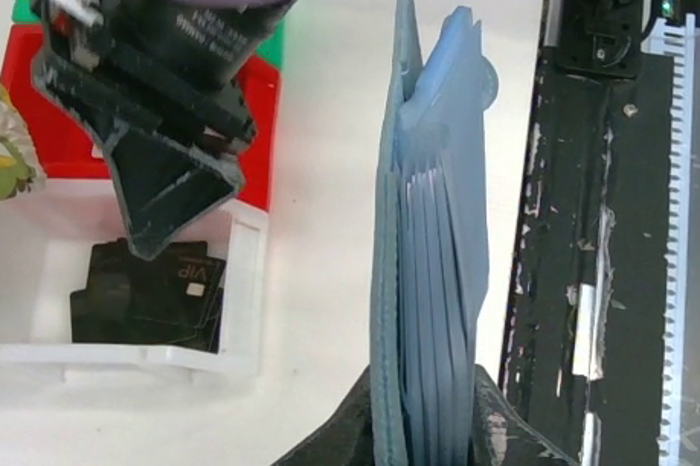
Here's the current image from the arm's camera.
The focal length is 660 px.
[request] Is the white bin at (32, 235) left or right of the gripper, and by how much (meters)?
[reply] Left: 0.286 m.
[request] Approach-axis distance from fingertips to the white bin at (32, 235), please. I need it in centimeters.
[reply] Approximately 25.6 cm.
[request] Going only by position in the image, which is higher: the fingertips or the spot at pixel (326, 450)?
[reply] The fingertips.
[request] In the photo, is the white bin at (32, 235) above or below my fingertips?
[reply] Above.
